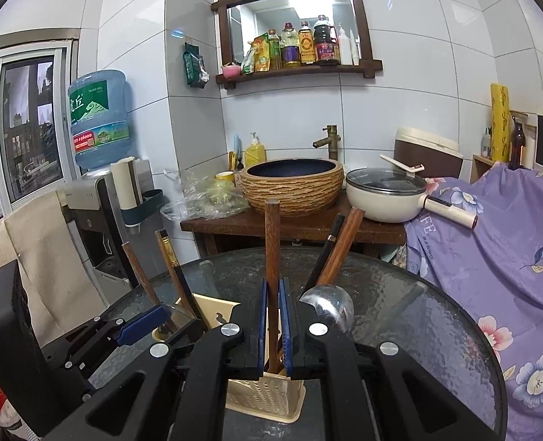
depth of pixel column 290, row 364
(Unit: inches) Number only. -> 2.6
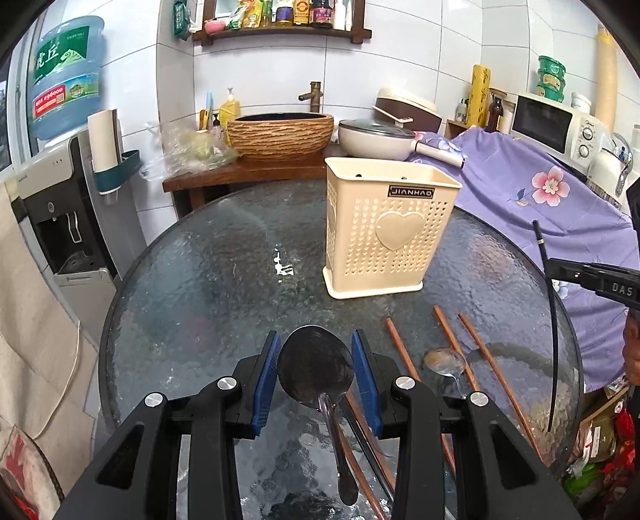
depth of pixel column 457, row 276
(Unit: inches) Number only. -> 14.1
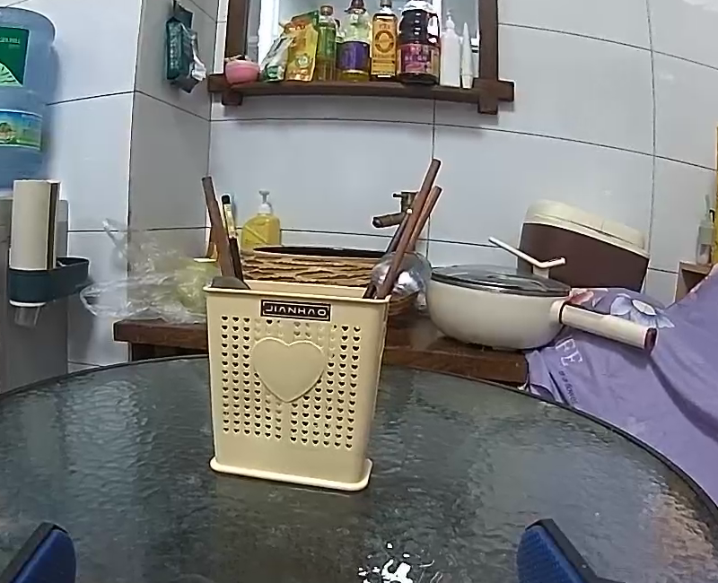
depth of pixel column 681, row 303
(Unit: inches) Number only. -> 43.3
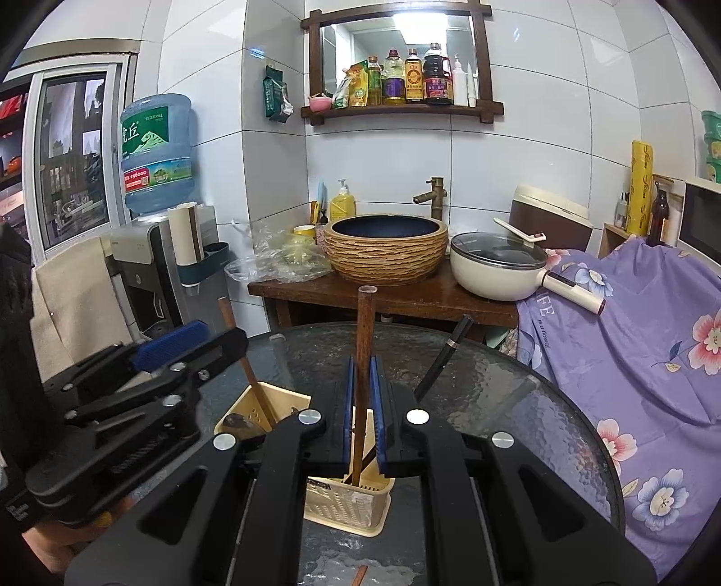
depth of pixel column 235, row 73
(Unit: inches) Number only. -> 23.7
